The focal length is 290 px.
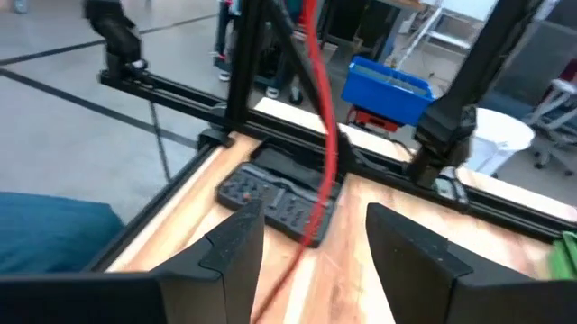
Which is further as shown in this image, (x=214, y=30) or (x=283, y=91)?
(x=214, y=30)

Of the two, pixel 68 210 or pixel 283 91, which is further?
pixel 283 91

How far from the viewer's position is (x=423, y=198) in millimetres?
527

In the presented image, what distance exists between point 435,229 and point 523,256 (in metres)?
0.153

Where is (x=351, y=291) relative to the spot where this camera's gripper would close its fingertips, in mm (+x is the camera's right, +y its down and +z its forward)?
(61, 132, 232)

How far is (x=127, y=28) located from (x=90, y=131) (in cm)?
132.0

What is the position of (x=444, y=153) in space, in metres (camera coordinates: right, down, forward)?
(0.251, -0.016, 0.474)

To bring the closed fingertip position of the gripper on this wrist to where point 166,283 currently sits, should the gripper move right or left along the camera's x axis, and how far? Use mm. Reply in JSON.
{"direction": "left", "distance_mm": 26}

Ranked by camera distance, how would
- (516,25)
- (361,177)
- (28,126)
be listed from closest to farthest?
(516,25) < (361,177) < (28,126)

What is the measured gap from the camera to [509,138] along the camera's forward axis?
1.427 meters

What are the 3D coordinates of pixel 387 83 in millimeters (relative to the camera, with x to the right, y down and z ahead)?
(593, -491, 1779)

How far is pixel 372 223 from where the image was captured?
98mm

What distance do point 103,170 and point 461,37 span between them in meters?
4.546

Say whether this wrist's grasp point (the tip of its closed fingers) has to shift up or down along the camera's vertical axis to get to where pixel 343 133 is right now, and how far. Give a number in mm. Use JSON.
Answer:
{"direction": "up", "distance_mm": 70}

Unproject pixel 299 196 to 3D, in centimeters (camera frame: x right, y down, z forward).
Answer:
(1.4, 4.8, 41.9)

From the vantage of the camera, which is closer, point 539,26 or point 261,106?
point 261,106

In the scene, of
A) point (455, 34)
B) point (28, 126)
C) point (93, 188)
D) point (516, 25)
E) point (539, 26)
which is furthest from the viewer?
point (455, 34)

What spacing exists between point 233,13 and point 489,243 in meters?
2.220

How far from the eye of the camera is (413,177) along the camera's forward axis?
0.524 metres

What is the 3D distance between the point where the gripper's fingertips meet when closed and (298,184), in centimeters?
34.0

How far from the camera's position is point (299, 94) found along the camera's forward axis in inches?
94.81

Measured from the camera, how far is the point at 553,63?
2.175 m

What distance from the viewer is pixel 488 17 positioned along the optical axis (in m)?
0.377

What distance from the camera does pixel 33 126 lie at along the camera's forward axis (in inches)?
58.27

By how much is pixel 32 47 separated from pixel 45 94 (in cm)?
71.6

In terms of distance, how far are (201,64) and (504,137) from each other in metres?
2.307

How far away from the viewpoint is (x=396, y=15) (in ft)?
8.148
